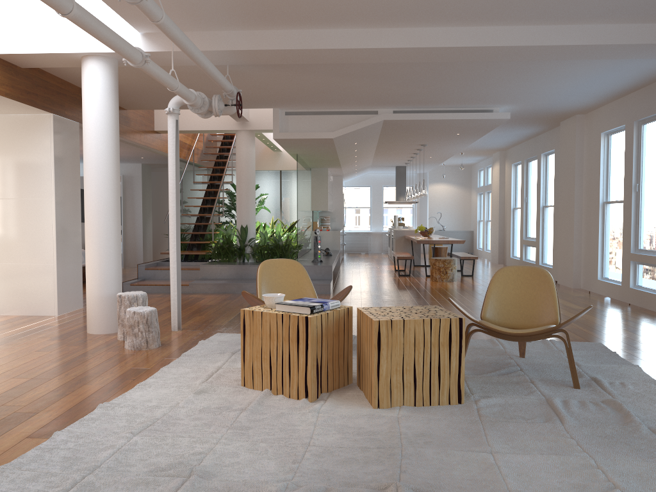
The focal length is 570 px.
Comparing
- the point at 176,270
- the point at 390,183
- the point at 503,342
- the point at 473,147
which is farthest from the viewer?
the point at 390,183

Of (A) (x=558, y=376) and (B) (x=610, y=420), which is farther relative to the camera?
(A) (x=558, y=376)

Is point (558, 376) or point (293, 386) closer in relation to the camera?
point (293, 386)

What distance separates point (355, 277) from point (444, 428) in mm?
7751

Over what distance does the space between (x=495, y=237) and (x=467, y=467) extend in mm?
11996

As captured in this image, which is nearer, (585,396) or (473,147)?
(585,396)

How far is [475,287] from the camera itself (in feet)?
29.6

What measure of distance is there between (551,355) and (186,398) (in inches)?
112

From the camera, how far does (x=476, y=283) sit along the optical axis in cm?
963

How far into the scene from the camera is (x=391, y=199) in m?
18.3

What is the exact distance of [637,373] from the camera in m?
4.02

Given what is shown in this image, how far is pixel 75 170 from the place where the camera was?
6.86 metres

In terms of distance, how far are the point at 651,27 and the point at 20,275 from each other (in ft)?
22.5

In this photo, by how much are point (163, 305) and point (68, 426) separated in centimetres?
429

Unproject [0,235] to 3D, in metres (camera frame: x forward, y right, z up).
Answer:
(6.44, -3.71, 0.12)

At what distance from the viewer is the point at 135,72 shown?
20.5 ft

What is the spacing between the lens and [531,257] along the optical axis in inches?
461

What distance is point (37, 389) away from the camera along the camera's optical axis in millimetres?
3657

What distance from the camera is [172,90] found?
490cm

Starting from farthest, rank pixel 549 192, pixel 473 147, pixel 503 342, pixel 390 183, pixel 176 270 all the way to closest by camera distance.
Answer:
pixel 390 183 > pixel 473 147 > pixel 549 192 > pixel 176 270 > pixel 503 342

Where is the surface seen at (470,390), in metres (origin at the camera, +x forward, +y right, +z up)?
(3.60, 0.90, -0.91)

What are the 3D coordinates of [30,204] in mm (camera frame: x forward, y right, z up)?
(6405, -3355, 473)

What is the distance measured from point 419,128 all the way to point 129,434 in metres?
7.19
